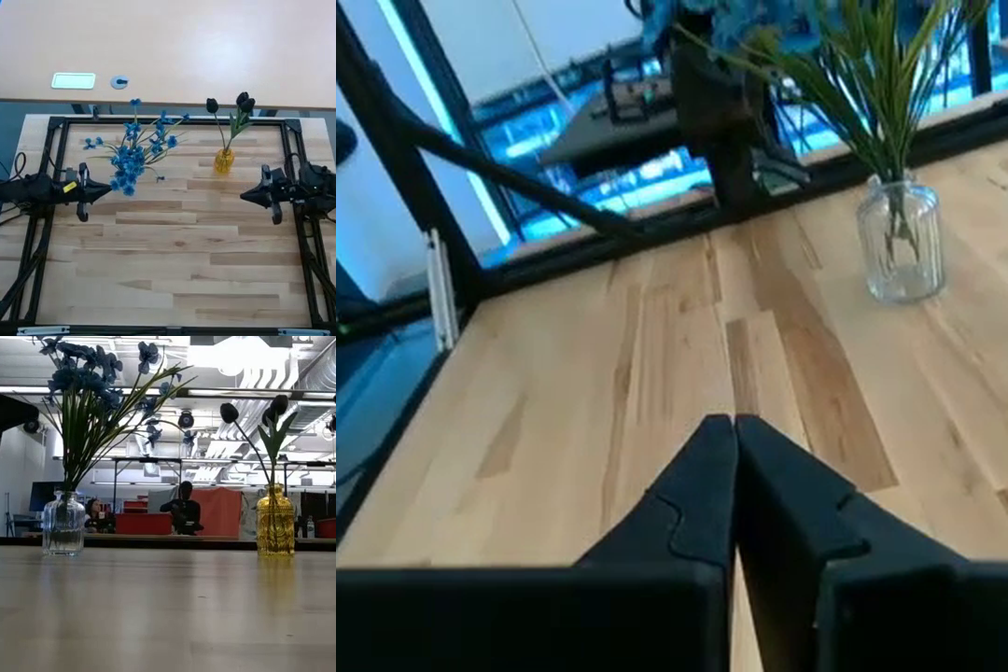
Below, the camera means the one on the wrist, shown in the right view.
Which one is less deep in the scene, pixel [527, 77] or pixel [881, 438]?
Pixel [881, 438]
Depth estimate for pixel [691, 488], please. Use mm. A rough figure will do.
76 mm
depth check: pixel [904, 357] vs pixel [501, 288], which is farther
Pixel [501, 288]
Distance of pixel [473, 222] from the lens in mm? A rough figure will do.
3921 mm
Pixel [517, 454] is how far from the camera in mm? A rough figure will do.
486 mm
